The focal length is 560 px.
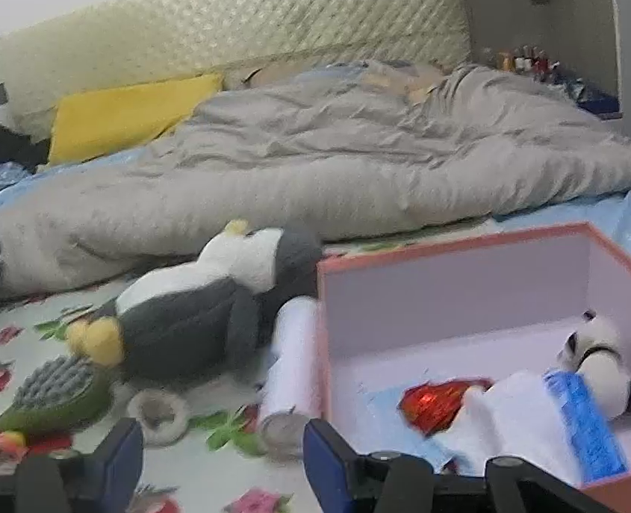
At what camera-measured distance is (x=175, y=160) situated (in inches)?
49.10

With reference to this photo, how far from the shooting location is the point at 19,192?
154.9 cm

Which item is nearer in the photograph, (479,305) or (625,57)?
(479,305)

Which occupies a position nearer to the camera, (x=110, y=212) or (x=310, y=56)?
(x=110, y=212)

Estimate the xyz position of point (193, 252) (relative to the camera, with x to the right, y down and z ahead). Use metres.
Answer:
(-0.193, -0.008, 0.869)

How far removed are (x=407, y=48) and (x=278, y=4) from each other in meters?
0.511

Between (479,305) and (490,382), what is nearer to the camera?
(490,382)

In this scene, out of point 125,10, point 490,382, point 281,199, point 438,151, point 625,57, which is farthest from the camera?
point 125,10

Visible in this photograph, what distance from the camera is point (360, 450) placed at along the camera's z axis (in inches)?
18.88

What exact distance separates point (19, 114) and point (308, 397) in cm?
206.6

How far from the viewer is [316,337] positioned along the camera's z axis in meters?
0.578

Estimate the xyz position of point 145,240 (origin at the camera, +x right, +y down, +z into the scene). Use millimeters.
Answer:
(-268, -27, 851)

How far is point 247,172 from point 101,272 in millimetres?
297

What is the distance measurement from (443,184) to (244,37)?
1.416 meters

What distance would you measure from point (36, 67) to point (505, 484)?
2.336 metres

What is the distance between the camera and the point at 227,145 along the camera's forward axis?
47.45 inches

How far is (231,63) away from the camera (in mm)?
2023

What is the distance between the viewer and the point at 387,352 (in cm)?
61.2

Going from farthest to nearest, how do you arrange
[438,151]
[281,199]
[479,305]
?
[438,151] > [281,199] > [479,305]

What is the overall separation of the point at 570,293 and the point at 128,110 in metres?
1.716

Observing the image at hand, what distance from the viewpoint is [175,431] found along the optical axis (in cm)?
52.8

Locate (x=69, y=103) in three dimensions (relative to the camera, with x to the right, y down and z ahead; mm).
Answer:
(-928, -613, 1942)

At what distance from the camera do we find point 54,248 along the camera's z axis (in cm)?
88.3
